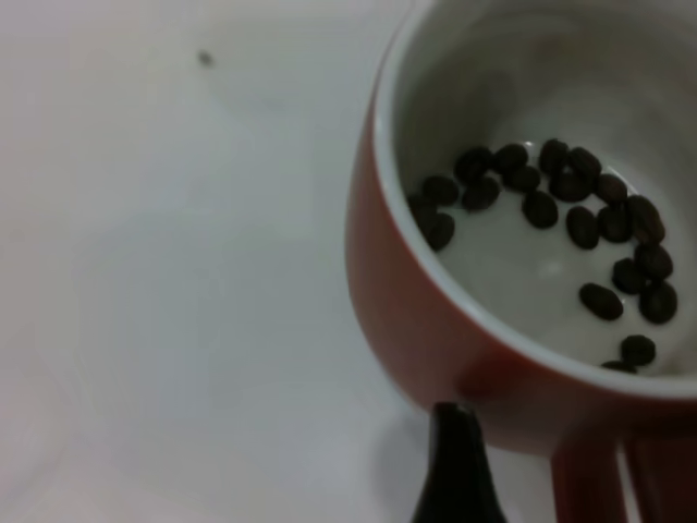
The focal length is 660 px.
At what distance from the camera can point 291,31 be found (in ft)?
0.551

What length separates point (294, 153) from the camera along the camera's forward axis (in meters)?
0.160

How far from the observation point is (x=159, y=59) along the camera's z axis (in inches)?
6.58

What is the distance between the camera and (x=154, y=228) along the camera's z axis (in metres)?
0.157

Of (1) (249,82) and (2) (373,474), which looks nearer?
(2) (373,474)

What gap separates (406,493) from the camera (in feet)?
0.469

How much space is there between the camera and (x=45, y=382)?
0.491 ft

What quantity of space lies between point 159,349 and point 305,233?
0.139 ft

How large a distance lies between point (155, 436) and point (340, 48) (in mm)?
102

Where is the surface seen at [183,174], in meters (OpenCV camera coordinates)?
(-0.038, -0.022, 0.160)

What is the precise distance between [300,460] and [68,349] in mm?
58

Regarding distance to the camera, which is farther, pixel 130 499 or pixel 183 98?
pixel 183 98

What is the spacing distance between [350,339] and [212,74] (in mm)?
75

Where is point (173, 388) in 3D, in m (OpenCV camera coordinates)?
(-0.038, 0.027, 0.148)

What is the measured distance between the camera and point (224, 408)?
14.7 centimetres

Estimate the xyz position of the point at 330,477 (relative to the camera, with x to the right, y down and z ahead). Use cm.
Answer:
(-0.3, 4.5, 14.3)

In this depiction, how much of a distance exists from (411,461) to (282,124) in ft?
0.277

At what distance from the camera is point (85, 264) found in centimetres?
15.6

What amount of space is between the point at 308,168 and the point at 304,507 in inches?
3.03

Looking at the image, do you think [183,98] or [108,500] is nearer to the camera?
[108,500]

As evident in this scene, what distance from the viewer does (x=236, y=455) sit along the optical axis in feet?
0.475
